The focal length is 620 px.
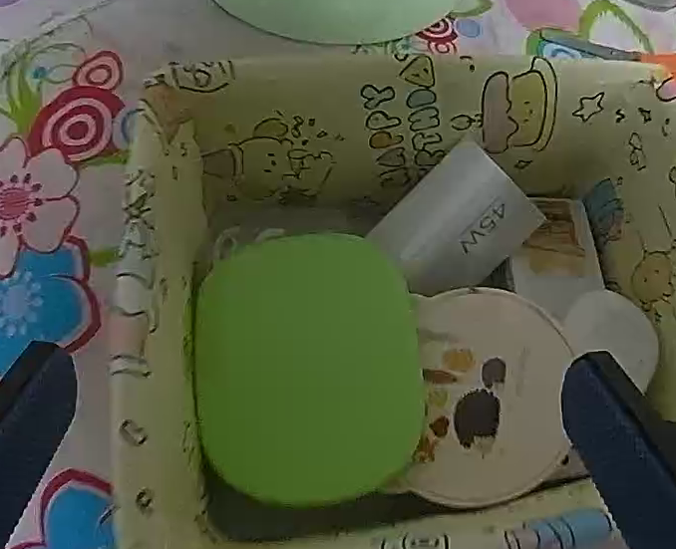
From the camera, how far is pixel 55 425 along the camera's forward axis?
0.107 metres

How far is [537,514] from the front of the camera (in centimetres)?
14.2

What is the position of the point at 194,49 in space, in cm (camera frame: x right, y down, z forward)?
(-8.1, -12.5, 32.0)

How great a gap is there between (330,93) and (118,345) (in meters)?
0.108

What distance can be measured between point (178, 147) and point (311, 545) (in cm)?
13.1

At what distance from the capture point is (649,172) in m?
0.221

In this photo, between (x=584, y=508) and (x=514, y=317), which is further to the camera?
(x=514, y=317)

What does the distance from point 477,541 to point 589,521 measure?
29 mm

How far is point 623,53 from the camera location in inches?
13.82

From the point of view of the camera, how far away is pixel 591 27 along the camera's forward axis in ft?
1.181

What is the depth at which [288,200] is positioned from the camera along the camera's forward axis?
247mm

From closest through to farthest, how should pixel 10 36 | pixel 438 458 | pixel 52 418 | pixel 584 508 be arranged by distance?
pixel 52 418
pixel 584 508
pixel 438 458
pixel 10 36

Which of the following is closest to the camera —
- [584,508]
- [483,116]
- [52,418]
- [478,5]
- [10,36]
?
[52,418]

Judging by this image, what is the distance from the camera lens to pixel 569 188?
265 millimetres

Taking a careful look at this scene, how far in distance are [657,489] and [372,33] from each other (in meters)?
0.304

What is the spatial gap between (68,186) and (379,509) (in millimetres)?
204

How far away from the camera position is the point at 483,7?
14.02 inches

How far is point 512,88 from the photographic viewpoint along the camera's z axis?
0.207 metres

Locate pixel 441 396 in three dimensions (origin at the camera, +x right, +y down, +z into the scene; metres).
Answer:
(0.034, 0.041, 0.202)

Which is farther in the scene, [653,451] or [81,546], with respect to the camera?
[81,546]

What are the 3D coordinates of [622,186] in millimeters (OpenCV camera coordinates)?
(121, -34, 238)

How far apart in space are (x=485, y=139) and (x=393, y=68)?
0.177 feet
